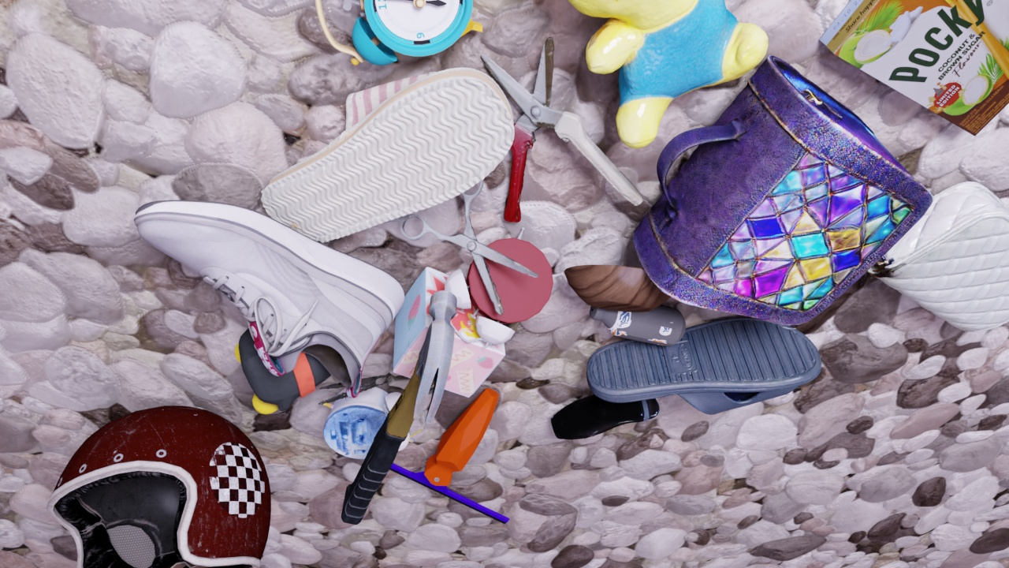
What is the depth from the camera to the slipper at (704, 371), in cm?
85.8
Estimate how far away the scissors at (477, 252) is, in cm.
69.6
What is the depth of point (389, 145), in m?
0.62
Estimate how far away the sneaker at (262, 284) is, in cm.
68.5
